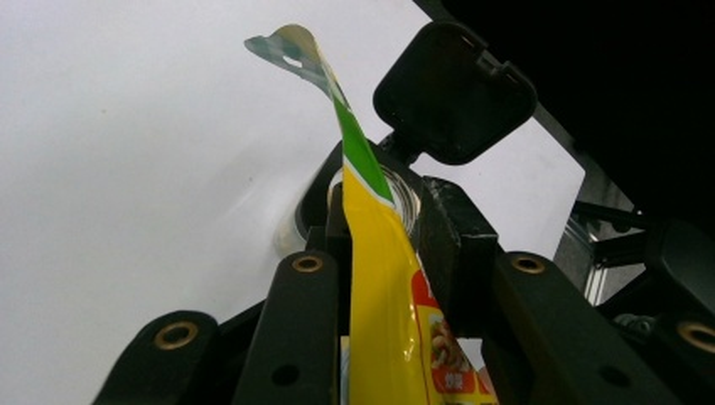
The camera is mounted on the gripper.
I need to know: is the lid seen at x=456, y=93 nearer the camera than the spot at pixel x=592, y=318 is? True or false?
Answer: false
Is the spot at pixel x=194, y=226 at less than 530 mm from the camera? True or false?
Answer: true
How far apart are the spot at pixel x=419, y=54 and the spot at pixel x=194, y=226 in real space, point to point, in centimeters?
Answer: 18.1 cm
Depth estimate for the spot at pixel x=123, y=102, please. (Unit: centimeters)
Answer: 25.5 cm
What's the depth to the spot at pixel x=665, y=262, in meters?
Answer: 0.339 m
